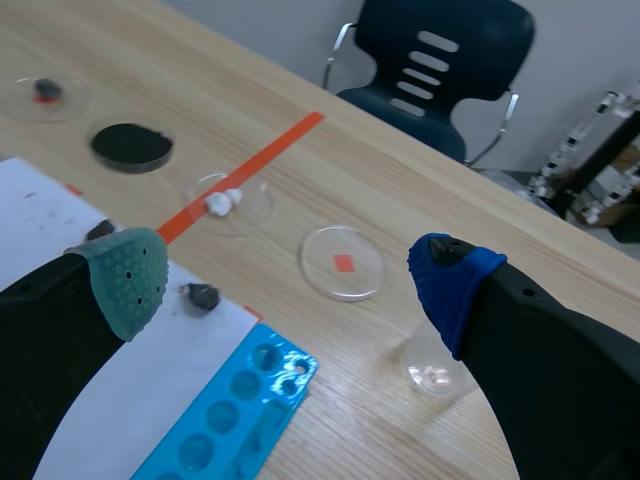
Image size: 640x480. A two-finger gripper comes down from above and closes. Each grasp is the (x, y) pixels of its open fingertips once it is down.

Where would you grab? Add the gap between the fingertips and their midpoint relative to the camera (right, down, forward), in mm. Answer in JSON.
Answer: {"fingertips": [[196, 320], [208, 281]], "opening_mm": 40, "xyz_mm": [-108, 55, 341]}

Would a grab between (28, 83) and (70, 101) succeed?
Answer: Yes

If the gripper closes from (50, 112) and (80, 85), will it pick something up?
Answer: No

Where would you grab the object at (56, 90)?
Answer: [[28, 86], [68, 99]]

